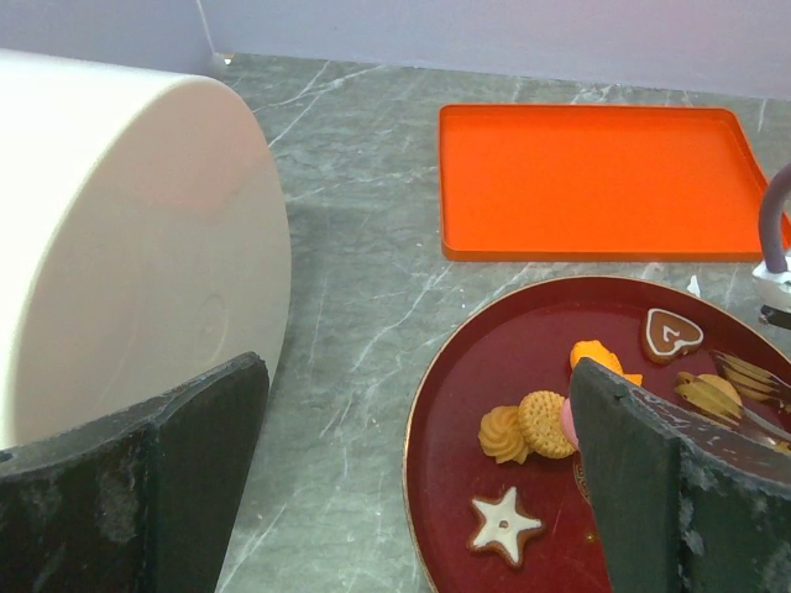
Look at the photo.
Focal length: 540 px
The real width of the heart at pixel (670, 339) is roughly 4.2 cm.
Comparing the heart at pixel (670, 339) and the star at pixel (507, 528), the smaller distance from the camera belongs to the star.
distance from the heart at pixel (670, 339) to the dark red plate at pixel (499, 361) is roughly 13.4 cm
